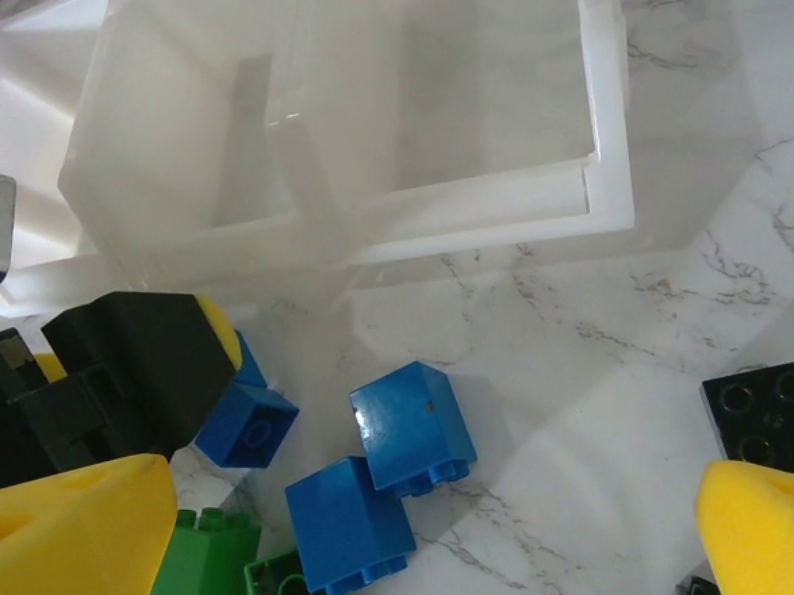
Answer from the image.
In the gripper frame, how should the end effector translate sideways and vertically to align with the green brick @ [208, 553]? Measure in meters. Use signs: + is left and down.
[0.091, 0.116]
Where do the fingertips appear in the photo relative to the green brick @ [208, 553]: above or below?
above
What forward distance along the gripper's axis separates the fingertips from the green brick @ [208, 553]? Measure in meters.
0.076
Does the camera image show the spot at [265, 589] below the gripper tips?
yes
